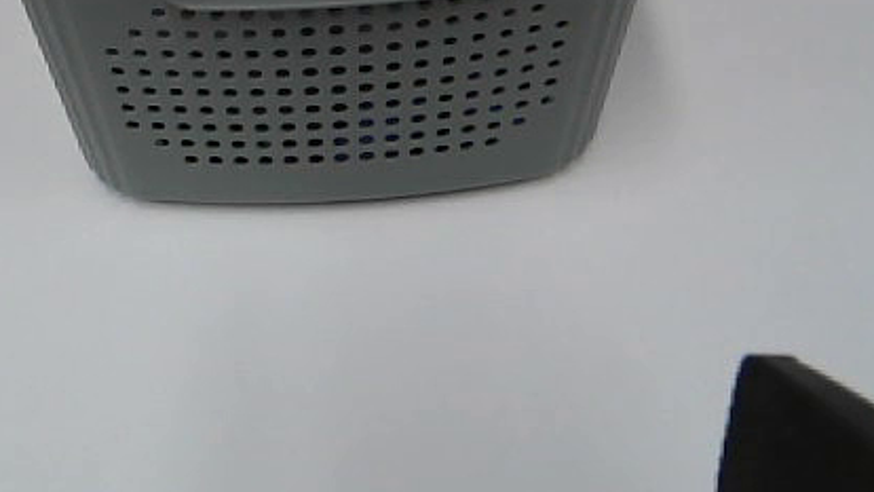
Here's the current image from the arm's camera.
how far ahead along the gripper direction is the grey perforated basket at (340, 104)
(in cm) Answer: That'd be 27.7 centimetres.
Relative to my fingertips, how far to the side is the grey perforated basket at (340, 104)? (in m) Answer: I'd say 0.014 metres to the right.
